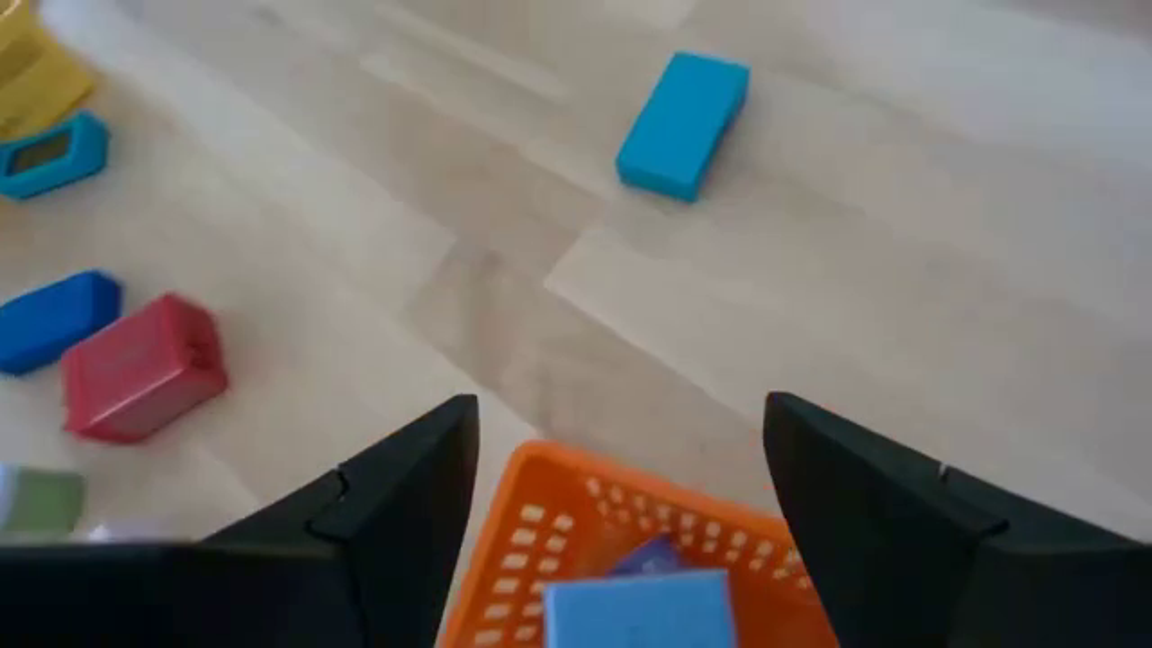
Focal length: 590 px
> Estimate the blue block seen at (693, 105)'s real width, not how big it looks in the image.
Probably around 3.5 cm.
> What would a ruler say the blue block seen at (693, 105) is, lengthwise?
Somewhere around 6.4 cm.
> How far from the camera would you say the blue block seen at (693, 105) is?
Roughly 24.1 cm from the viewpoint.
